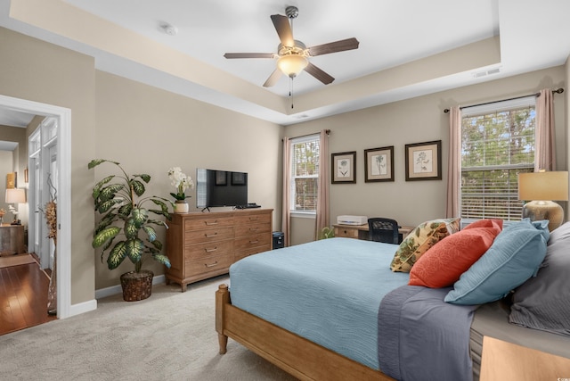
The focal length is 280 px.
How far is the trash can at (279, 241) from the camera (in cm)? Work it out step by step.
Opposite edges: (277, 231), (277, 249)
True span ~ 33.7 cm
Apparent span = 249 - 231 = 18 px
Depth = focal length * true span / apparent span = 280 * 33.7 / 18 = 524.2 cm
